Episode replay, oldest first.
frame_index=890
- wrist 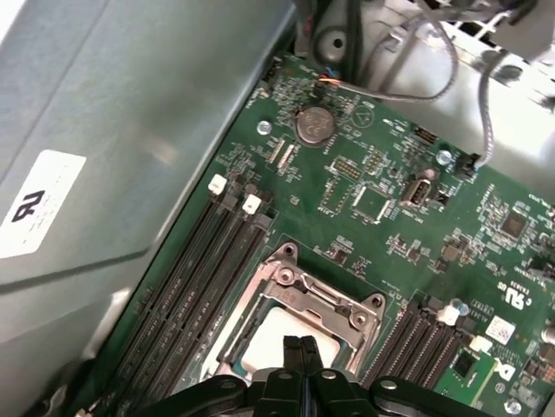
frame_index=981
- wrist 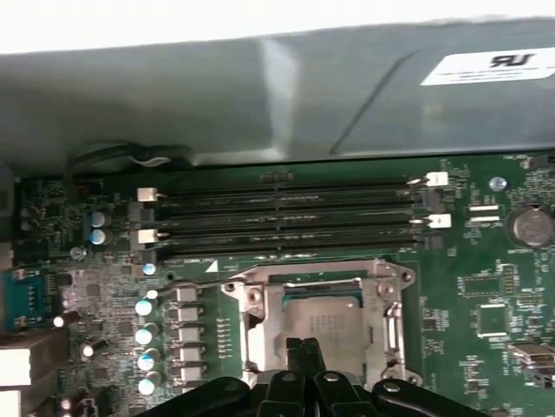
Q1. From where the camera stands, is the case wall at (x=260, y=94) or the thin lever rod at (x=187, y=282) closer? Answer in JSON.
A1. {"estimate": "case wall"}

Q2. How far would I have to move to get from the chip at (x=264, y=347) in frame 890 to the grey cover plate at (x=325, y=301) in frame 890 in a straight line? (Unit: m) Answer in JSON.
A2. {"estimate_m": 0.041}

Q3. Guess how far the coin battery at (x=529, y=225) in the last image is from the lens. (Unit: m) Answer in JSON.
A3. {"estimate_m": 0.177}

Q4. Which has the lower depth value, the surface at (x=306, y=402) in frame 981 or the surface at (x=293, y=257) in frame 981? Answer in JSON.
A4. {"estimate": "surface at (x=306, y=402) in frame 981"}

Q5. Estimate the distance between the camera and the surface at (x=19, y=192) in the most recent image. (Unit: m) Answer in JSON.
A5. {"estimate_m": 0.185}

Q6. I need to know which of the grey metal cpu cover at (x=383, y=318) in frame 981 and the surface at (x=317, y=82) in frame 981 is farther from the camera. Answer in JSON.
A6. {"estimate": "grey metal cpu cover at (x=383, y=318) in frame 981"}

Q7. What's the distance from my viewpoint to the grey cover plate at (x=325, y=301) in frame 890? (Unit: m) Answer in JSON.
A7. {"estimate_m": 0.186}

